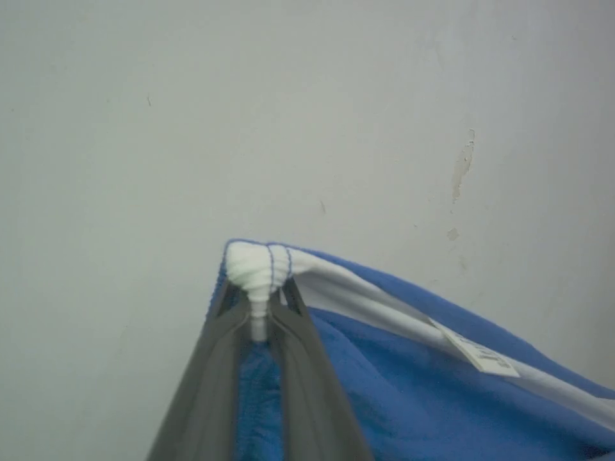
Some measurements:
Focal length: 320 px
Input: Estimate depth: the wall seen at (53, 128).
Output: 244 mm.
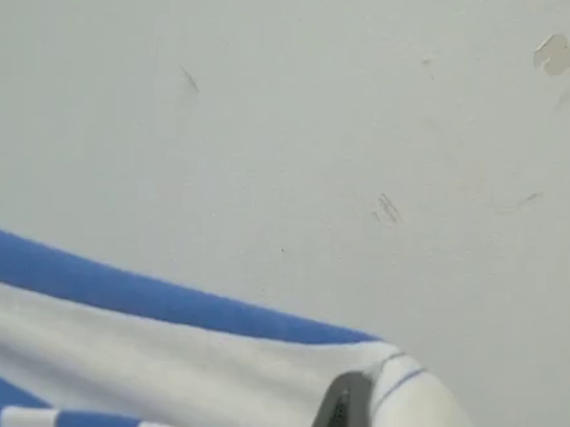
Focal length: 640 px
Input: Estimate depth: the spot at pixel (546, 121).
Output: 294 mm.
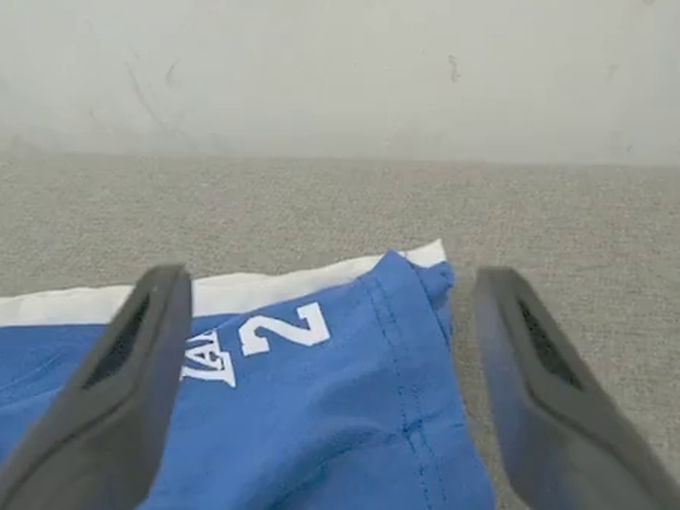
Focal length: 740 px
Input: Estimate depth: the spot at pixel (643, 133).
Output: 505 mm.
